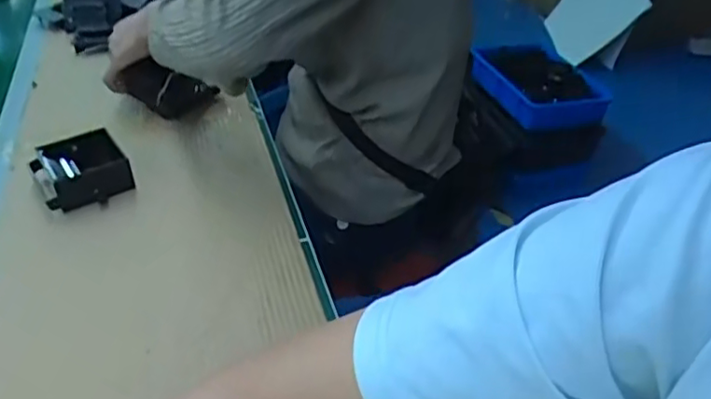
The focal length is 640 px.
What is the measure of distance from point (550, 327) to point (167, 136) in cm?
63.0

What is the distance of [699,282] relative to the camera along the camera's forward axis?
228mm

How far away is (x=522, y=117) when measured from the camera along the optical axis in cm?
185.6

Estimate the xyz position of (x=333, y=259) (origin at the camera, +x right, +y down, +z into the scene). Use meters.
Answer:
(-0.033, 0.090, 0.967)

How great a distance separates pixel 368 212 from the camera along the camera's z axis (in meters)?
0.898

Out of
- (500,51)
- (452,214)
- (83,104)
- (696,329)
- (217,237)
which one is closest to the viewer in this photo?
(696,329)

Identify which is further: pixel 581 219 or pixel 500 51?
pixel 500 51

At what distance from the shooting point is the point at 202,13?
0.583 meters

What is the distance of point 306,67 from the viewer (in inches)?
33.48

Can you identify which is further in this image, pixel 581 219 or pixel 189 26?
pixel 189 26

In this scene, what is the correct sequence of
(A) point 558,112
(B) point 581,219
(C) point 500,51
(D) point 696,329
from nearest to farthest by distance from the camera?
(D) point 696,329, (B) point 581,219, (A) point 558,112, (C) point 500,51

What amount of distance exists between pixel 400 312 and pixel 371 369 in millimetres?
31

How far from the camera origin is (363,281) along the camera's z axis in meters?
1.032

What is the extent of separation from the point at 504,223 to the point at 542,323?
162.1 centimetres

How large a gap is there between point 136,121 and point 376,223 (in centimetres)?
35.2

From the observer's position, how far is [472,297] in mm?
293

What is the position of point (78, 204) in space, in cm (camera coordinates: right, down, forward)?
(-29.1, 0.5, 67.8)

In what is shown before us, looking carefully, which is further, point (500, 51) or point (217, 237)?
point (500, 51)

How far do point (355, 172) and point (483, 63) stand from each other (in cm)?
114.7

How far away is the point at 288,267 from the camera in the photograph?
59.3 centimetres

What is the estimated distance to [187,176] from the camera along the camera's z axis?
0.732 metres

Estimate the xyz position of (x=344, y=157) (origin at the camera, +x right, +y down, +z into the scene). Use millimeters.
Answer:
(-15, -58, 885)

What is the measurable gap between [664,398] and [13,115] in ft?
2.884
